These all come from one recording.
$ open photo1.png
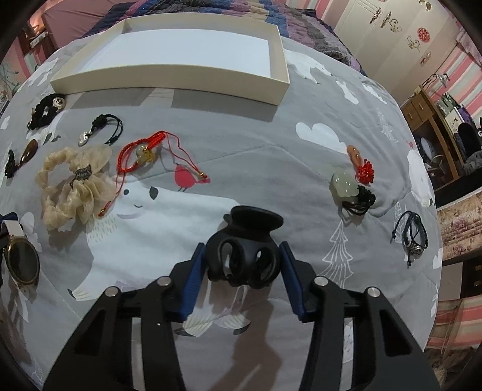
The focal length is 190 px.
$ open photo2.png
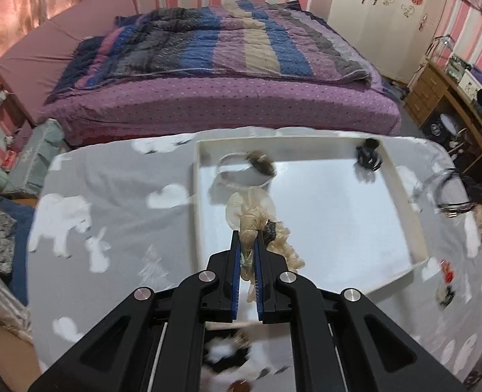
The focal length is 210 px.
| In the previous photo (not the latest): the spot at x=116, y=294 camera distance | 2.4 in |
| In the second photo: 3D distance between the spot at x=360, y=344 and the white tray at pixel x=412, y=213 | 12.8 in |
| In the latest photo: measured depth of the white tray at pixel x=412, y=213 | 10.0 in |
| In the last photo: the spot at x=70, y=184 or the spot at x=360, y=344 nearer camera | the spot at x=360, y=344 |
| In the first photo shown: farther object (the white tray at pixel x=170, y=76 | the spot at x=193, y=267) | the white tray at pixel x=170, y=76 |
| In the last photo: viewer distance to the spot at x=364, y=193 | 11.7 in |
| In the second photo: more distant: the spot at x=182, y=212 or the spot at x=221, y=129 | the spot at x=221, y=129 |
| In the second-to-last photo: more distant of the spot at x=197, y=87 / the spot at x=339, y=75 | the spot at x=339, y=75 |
